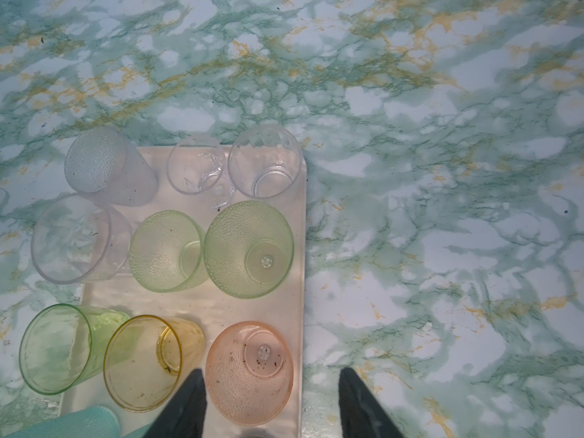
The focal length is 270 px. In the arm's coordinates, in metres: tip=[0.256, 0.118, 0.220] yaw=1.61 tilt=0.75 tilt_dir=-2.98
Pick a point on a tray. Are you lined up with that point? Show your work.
Tray: pixel (200, 304)
Going straight down, the gripper lands at: (289, 333)
Gap right in the picture ≈ -0.105 m
Gap up in the picture ≈ 0.030 m
Picture right, in the arm's axes = (cos(yaw), sin(yaw)) = (cos(1.61), sin(1.61)) = (-0.039, 0.999)
Picture up, in the arm's axes = (-sin(yaw), cos(yaw)) = (-0.999, -0.039)
Move = gap right × picture right + gap up × picture up = -0.105 × (-0.039, 0.999) + 0.030 × (-0.999, -0.039) = (-0.026, -0.106) m
Target = tip + move = (0.256, 0.118) + (-0.026, -0.106) = (0.230, 0.012) m
Length of the move = √((-0.026)² + (-0.106)²) = 0.109 m
Lined up (within 0.02 m)? 0.109 ≥ 0.02, so no
